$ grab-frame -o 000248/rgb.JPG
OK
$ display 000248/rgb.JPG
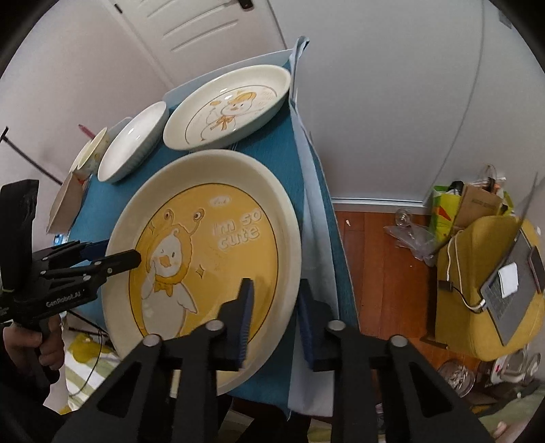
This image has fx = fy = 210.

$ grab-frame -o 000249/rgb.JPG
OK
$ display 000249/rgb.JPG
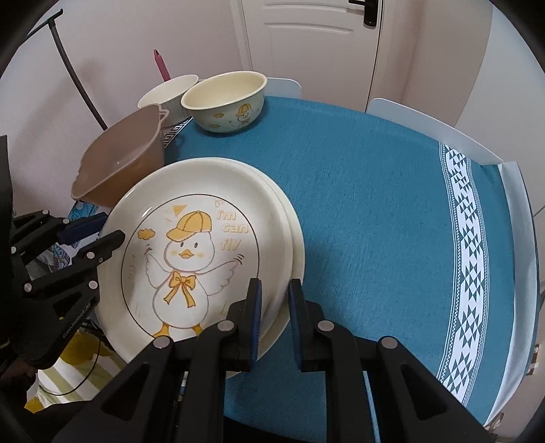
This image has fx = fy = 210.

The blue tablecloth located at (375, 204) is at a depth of 17.9 cm.
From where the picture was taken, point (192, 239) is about 16.3 cm away.
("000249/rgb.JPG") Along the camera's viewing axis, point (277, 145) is 22.1 cm out.
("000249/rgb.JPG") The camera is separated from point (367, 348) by 6.7 cm.
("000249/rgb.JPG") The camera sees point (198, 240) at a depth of 16.2 cm.
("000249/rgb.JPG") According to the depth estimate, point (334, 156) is 20.5 cm from the camera.
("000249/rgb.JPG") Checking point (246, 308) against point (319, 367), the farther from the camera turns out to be point (246, 308).
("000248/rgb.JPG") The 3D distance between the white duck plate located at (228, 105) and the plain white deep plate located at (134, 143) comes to 20.4 cm.
